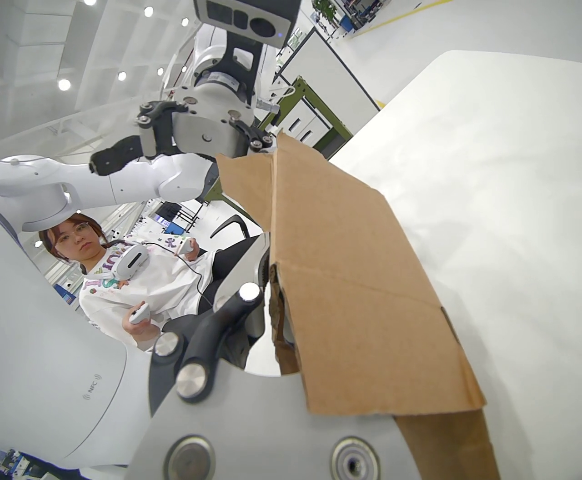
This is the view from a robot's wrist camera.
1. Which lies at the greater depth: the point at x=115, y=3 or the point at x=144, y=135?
The point at x=115, y=3.
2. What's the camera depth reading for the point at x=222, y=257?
89.9 cm.
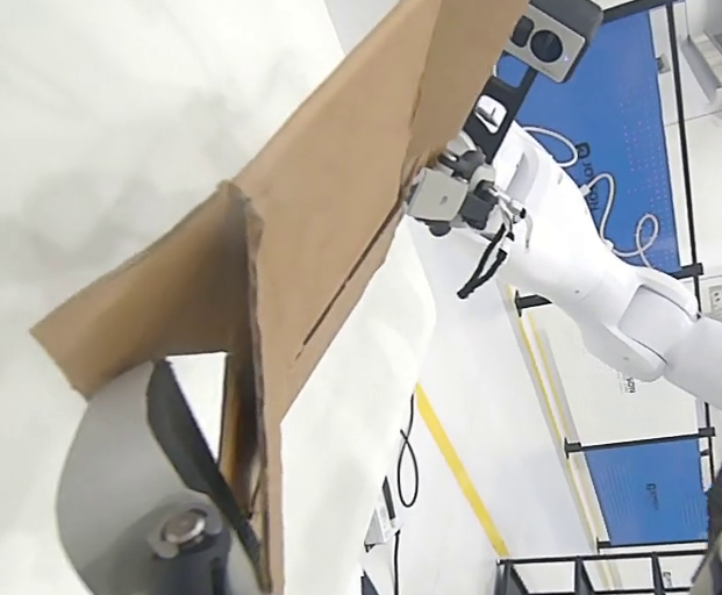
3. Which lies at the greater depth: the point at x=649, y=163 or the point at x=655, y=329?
The point at x=649, y=163.
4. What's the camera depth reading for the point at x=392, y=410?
62.5 cm.
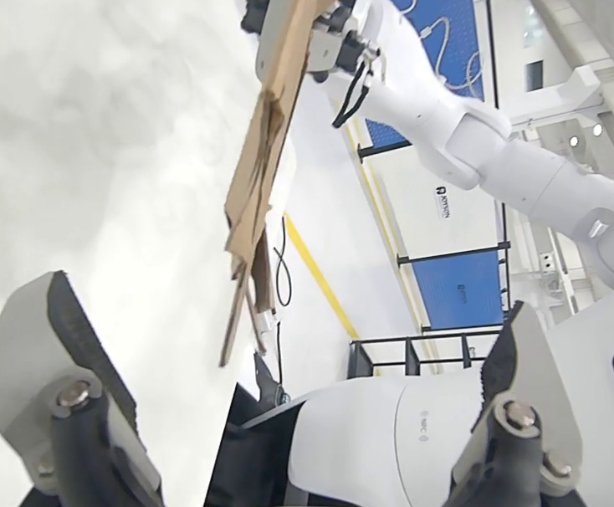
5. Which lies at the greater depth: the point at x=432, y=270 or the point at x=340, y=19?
The point at x=432, y=270.
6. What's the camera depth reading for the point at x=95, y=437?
7.2 cm.
